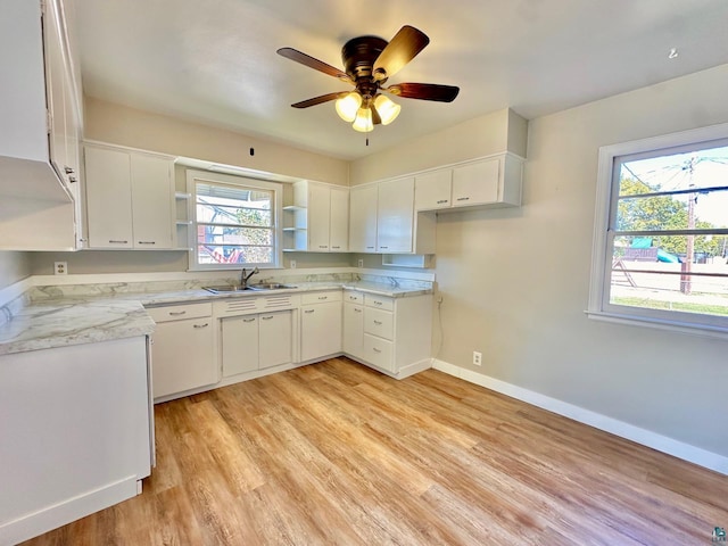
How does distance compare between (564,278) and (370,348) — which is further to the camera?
(370,348)

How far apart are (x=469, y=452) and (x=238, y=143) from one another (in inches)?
141

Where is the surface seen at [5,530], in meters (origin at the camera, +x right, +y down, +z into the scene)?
(-1.63, 1.17, 1.46)

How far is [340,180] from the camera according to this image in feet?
14.6

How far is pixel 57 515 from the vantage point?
1.58m

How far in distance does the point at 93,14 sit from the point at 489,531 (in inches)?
134

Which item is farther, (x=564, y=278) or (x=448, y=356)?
(x=448, y=356)

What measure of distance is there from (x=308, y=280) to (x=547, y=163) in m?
3.00

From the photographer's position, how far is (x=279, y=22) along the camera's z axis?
1.76 m

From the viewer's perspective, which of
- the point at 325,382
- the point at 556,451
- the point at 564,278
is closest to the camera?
the point at 556,451

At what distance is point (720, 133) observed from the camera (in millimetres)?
2035

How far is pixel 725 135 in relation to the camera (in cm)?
203

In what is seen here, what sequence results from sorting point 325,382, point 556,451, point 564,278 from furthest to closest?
point 325,382, point 564,278, point 556,451

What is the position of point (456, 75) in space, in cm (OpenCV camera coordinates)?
(66, -139, 227)

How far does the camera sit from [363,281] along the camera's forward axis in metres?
4.56

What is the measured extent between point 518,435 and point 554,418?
0.49m

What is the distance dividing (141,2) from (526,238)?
10.2ft

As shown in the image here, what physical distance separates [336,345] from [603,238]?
2.90m

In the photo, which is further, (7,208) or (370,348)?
(370,348)

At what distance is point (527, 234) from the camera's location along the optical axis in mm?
2939

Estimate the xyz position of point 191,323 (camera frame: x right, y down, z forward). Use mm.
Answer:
(-1557, 457, 2902)

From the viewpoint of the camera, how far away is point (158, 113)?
2.97 meters

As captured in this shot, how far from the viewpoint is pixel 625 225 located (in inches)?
97.5
